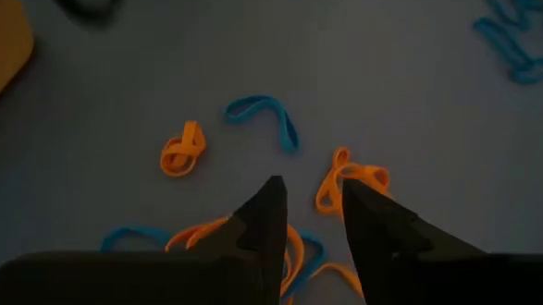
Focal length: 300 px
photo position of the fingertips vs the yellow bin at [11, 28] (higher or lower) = Lower
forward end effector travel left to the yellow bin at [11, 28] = 9 centimeters
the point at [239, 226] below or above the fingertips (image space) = Below
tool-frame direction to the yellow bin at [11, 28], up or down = Up
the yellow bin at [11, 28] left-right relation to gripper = Left
